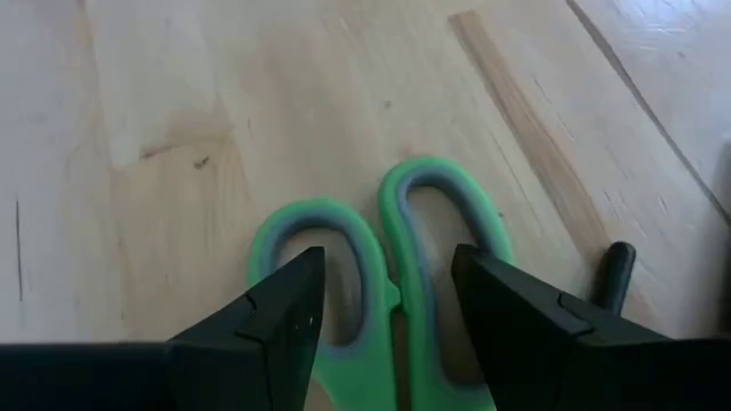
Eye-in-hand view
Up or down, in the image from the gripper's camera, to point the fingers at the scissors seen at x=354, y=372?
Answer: down
